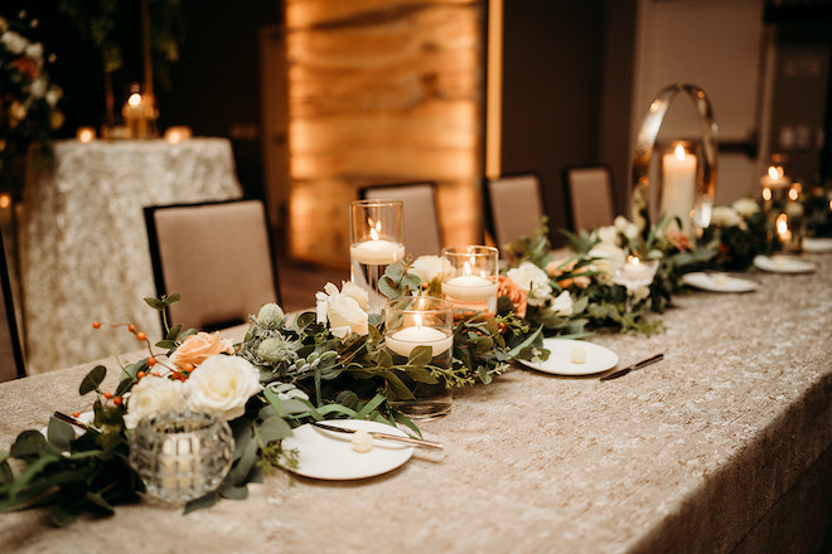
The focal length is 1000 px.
(1) how far apart the cut crystal votive holder located at <182, 453> and the floating candle located at <419, 339>
Solution: 0.35 meters.
(2) distance from camera to the round white plate located at <342, 452>?
Solution: 1.18 meters.
(3) Does the floating candle located at <419, 339> lie farther from the camera than the cut crystal votive holder located at <182, 453>? (yes/no)
Solution: Yes.
(4) How far is the gold knife located at <381, 436> from where the picture was taken?
Solution: 1.20 meters.
(5) Checking: how far is the glass cylinder candle holder located at <411, 335> from my camera right now?
Solution: 1.28 meters.
(6) How far off is the spot at pixel <618, 453> from whoever took this picture?
Solution: 1.20 meters.
